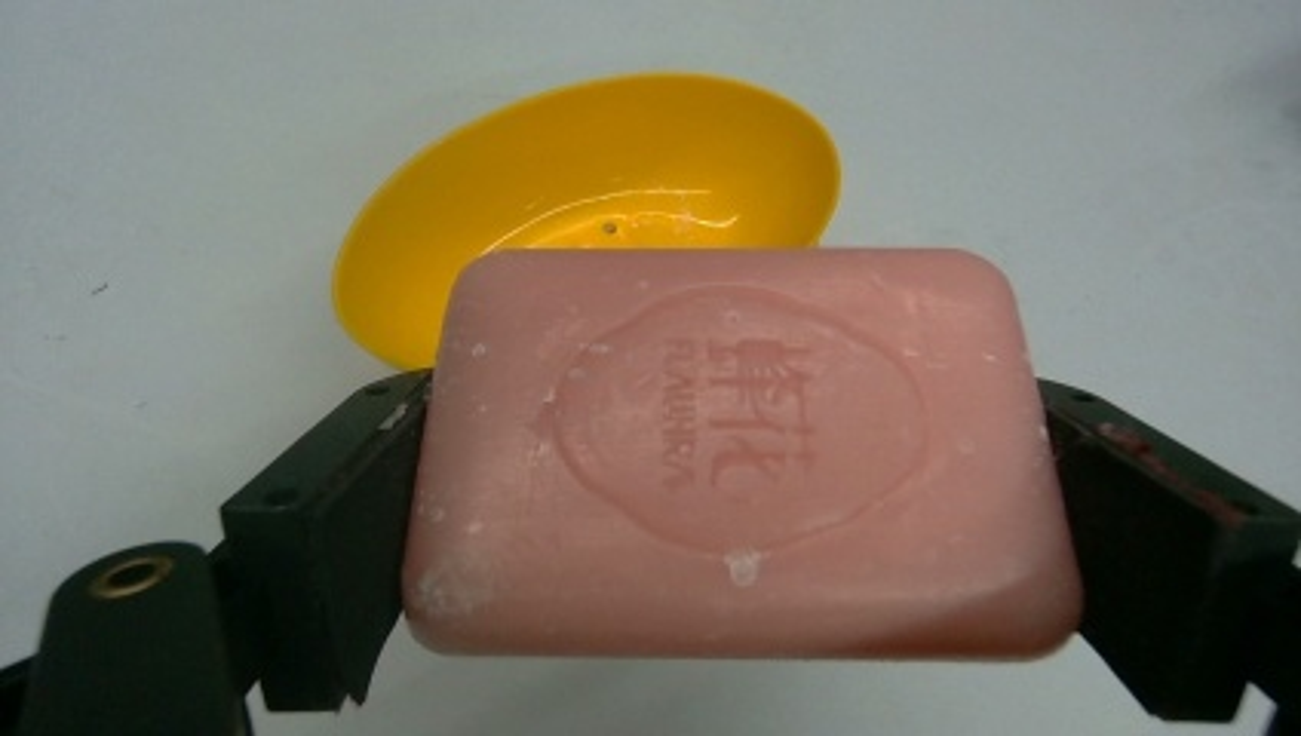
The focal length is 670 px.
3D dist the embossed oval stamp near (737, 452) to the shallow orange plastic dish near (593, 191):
5.0 in
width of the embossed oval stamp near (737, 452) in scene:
1.4 in
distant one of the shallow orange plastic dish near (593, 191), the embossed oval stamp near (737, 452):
the shallow orange plastic dish
